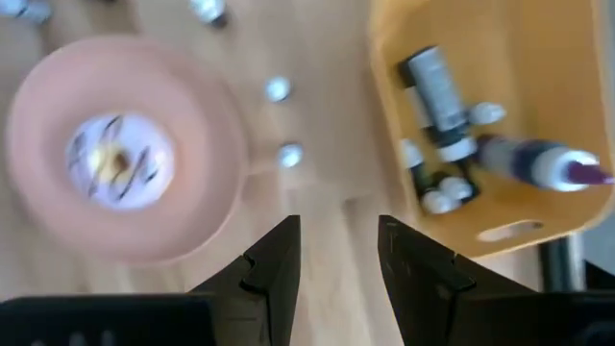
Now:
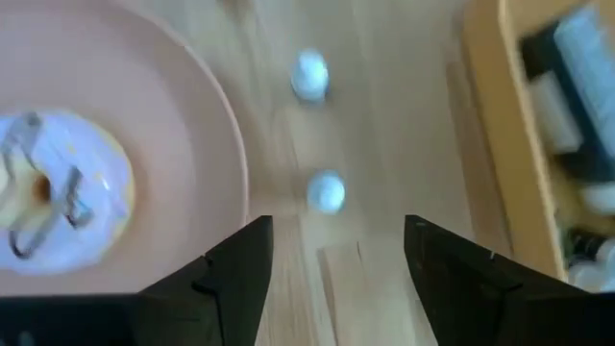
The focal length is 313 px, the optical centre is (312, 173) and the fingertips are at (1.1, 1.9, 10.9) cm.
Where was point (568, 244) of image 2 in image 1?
[426, 182]
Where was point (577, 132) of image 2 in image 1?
[428, 118]
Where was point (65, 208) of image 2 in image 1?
[139, 172]
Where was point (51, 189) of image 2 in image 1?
[129, 160]
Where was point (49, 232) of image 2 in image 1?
[131, 185]
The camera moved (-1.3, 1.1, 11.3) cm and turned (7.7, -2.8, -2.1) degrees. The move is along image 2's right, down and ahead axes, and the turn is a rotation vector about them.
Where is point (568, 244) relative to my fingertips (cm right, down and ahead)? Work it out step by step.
Same point in image 1: (426, 182)
Lens distortion: small
Without the rotation = (426, 182) rotated by (-7.7, 2.8, 2.1) degrees = (444, 230)
Shift in x = 444 − 568 = -124 px
Pixels from centre = 444 − 312 = 132 px
Depth = (focal length × move right − pixels from centre × move ahead) / shift = (313 × (-1.3) − 132 × 11.3) / (-124) = (-406.9 − 1491.6) / (-124) = -1898.5 / (-124) = 15.3 cm
Right of the camera ≈ 12.7 cm
Down from the camera ≈ 3.5 cm
Offset = (right, down, depth) − fingertips = (12.7, 3.5, 15.3) − (1.1, 1.9, 10.9) = (11.6, 1.6, 4.4) cm
Would closing now pinch that exact spot? no
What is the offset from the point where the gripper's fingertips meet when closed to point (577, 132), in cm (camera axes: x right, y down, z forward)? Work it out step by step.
Same point in image 1: (428, 118)
Lens distortion: small
Without the rotation = (428, 118) rotated by (-7.7, 2.8, 2.1) degrees = (445, 165)
Shift in x = 445 − 577 = -132 px
Pixels from centre = 445 − 312 = 133 px
Depth = (focal length × move right − pixels from centre × move ahead) / shift = (313 × (-1.3) − 133 × 11.3) / (-132) = (-406.9 − 1502.9) / (-132) = -1909.8 / (-132) = 14.5 cm
Right of the camera ≈ 12.5 cm
Down from the camera ≈ -2.0 cm
Offset = (right, down, depth) − fingertips = (12.5, -2.0, 14.5) − (1.1, 1.9, 10.9) = (11.4, -3.9, 3.6) cm
Would closing now pinch that exact spot? no
